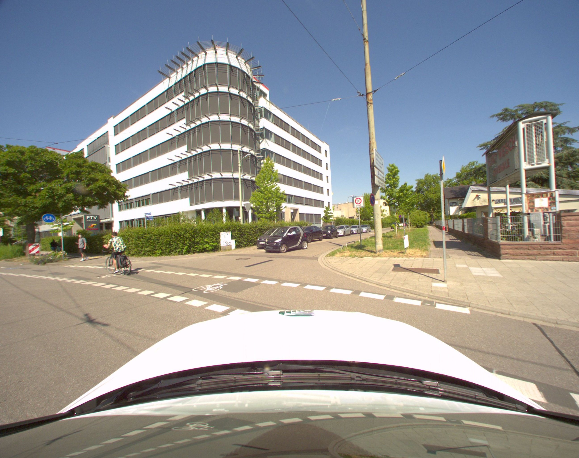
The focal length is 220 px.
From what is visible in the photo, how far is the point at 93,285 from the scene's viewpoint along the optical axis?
638 centimetres

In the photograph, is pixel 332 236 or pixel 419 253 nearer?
pixel 419 253

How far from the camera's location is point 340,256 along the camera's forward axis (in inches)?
363

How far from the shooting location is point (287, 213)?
114 feet

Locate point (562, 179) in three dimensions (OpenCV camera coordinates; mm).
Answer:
(44800, -7934, 36143)

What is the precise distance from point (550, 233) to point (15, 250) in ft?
119

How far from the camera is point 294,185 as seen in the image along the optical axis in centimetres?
3878

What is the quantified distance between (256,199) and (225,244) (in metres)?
8.00

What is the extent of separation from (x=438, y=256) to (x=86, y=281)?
38.8 ft

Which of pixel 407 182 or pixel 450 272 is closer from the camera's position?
pixel 450 272

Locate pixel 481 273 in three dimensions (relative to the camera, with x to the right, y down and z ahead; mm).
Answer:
(4822, 1149, 5554)

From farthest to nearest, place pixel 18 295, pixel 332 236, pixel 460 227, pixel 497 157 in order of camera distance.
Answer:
pixel 332 236 > pixel 460 227 > pixel 497 157 > pixel 18 295

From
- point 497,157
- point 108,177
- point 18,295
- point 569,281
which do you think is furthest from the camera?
point 108,177

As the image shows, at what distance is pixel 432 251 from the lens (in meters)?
9.03

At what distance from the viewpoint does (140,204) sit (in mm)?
31734

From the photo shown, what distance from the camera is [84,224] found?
1455 inches

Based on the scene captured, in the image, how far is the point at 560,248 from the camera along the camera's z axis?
21.1ft

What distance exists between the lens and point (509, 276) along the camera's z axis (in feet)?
16.8

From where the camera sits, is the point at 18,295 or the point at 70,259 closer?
the point at 18,295

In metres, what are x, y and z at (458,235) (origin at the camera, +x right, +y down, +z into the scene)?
(12.14, 0.54, 15.93)

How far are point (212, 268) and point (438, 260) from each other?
313 inches

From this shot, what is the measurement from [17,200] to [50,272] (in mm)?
9836

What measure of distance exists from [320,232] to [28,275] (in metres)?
18.6
